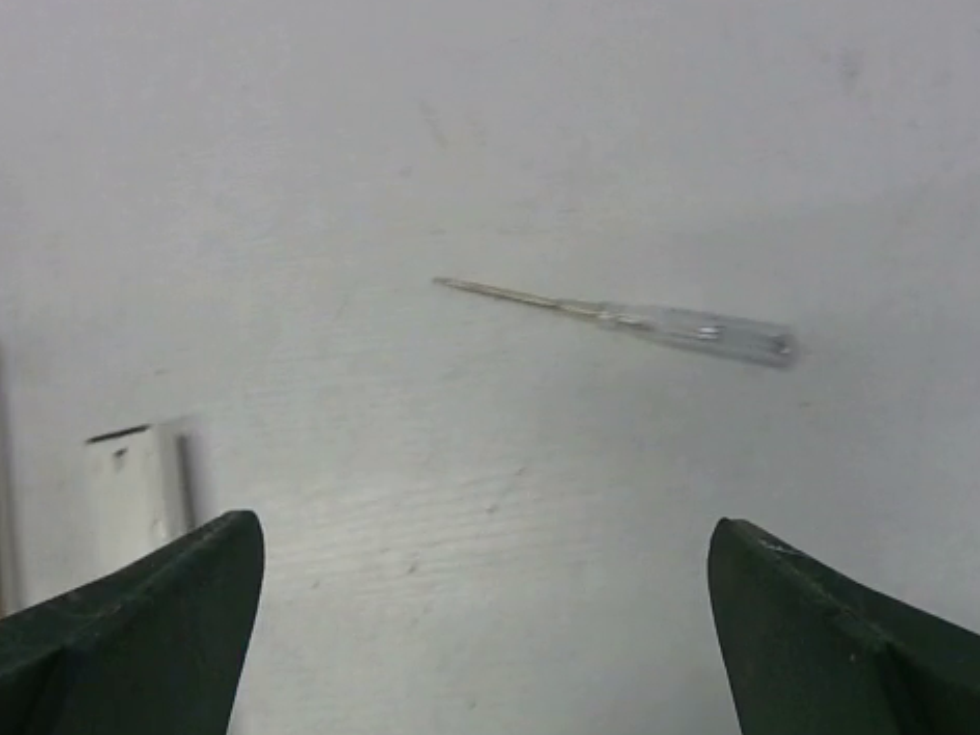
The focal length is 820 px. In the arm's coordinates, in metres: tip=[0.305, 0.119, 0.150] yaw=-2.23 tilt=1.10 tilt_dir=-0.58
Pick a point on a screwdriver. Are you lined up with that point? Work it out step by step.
Screwdriver: pixel (740, 339)
Going straight down, the gripper lands at: (547, 578)
Gap right in the image ≈ 0.072 m
Gap up in the image ≈ 0.086 m
Image right, in the arm's axes = (cos(yaw), sin(yaw)) = (cos(-2.23), sin(-2.23)) = (-0.612, -0.790)
Image up, in the arm's axes = (-sin(yaw), cos(yaw)) = (0.790, -0.612)
Move = gap right × image right + gap up × image up = 0.072 × (-0.612, -0.790) + 0.086 × (0.790, -0.612) = (0.024, -0.110) m
Goal = tip + move = (0.305, 0.119) + (0.024, -0.110) = (0.329, 0.009) m
Distance to move = √(0.024² + (-0.110)²) = 0.113 m
Lined up (within 0.02 m)? 0.113 ≥ 0.02, so no
